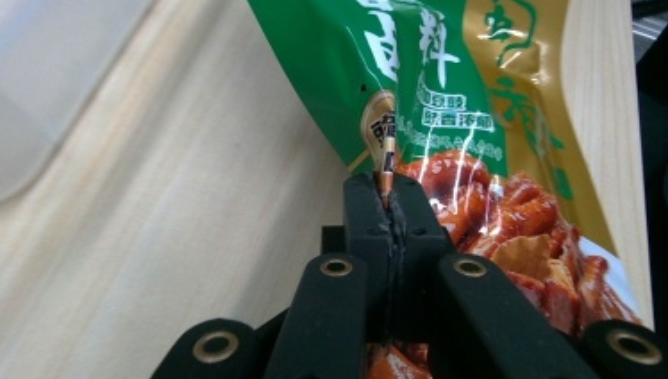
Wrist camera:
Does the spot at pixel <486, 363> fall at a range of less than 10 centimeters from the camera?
Yes.
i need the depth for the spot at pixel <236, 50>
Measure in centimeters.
17 centimeters.
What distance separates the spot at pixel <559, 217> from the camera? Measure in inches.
5 inches.
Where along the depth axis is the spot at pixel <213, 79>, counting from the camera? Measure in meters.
0.16 meters.
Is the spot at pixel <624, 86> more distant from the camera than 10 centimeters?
Yes.
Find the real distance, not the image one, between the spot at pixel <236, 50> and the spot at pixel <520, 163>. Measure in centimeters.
13 centimeters.
